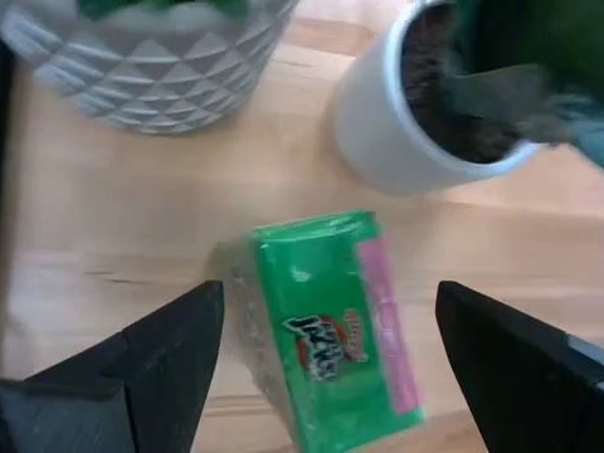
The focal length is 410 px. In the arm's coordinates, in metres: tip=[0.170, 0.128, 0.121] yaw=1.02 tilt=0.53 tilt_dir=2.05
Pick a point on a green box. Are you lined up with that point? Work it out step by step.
Green box: at (332, 334)
Where the gripper would land: (319, 297)
Offset right in the picture ≈ 0.005 m
Offset up in the picture ≈ -0.011 m
Picture right, in the arm's axes = (cos(yaw), sin(yaw)) = (cos(1.02), sin(1.02)) = (0.523, 0.852)
Picture up, in the arm's axes = (-sin(yaw), cos(yaw)) = (-0.852, 0.523)
Move = offset right × picture right + offset up × picture up = 0.005 × (0.523, 0.852) + (-0.011) × (-0.852, 0.523) = (0.012, -0.001) m
Goal = tip + move = (0.170, 0.128) + (0.012, -0.001) = (0.182, 0.127) m
Distance to move = √(0.012² + (-0.001)²) = 0.012 m
Lined up (within 0.02 m)? 0.012 < 0.02, so yes
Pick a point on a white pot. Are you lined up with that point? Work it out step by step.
White pot: at (422, 120)
Where the gripper would land: (319, 297)
Offset right in the picture ≈ 0.072 m
Offset up in the picture ≈ 0.081 m
Picture right, in the arm's axes = (cos(yaw), sin(yaw)) = (cos(1.02), sin(1.02)) = (0.523, 0.852)
Picture up, in the arm's axes = (-sin(yaw), cos(yaw)) = (-0.852, 0.523)
Move = offset right × picture right + offset up × picture up = 0.072 × (0.523, 0.852) + 0.081 × (-0.852, 0.523) = (-0.031, 0.104) m
Goal = tip + move = (0.170, 0.128) + (-0.031, 0.104) = (0.139, 0.232) m
Distance to move = √((-0.031)² + 0.104²) = 0.109 m
Lined up (within 0.02 m)? 0.109 ≥ 0.02, so no
